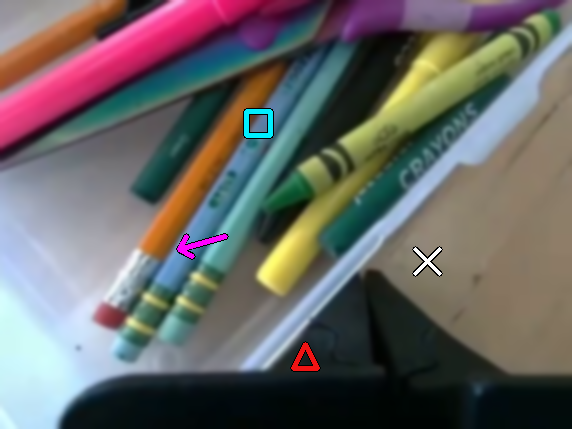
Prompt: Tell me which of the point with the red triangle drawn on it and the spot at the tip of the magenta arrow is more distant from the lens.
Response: Probably the spot at the tip of the magenta arrow.

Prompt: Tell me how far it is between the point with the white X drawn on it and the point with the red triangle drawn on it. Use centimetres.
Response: roughly 5.7 centimetres

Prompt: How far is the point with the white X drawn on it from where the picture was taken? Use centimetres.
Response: Around 10.7 centimetres.

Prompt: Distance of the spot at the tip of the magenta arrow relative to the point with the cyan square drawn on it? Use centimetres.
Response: About 3.8 centimetres.

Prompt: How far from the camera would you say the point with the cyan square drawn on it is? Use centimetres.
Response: Depth: 11.0 centimetres.

